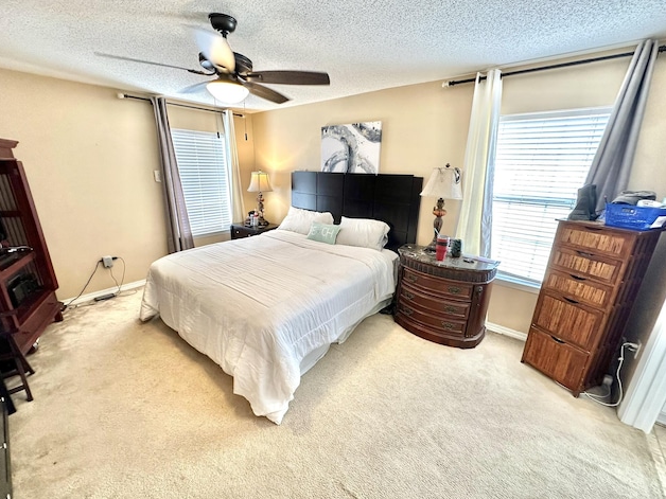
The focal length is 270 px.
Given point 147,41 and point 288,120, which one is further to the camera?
point 288,120

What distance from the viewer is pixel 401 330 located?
8.80 ft

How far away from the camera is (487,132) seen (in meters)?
2.37

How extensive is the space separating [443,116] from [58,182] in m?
4.02

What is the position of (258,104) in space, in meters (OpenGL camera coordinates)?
(-1.02, 1.98, -3.68)

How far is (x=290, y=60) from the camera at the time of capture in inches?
89.2

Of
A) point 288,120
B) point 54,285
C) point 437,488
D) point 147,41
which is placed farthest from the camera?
point 288,120

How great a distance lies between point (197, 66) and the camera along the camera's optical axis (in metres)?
2.43

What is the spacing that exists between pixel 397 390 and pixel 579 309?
137cm

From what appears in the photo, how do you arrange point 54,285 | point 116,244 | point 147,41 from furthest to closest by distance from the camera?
point 116,244
point 54,285
point 147,41

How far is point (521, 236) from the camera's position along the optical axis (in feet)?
8.08

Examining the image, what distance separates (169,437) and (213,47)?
221 cm

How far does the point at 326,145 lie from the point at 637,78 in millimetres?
2745

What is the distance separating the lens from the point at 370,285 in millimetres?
2479

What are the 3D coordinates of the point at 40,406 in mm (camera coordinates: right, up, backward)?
(-1877, -1009, -1729)

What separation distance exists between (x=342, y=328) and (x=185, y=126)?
350 cm

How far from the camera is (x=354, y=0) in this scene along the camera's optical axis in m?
1.42

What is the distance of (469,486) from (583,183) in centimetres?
224

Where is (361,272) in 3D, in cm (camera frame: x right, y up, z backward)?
(25, -21, -241)

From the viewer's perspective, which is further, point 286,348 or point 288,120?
point 288,120

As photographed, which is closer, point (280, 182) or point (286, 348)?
point (286, 348)

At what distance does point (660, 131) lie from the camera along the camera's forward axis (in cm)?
181

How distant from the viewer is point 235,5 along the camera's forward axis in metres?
1.48
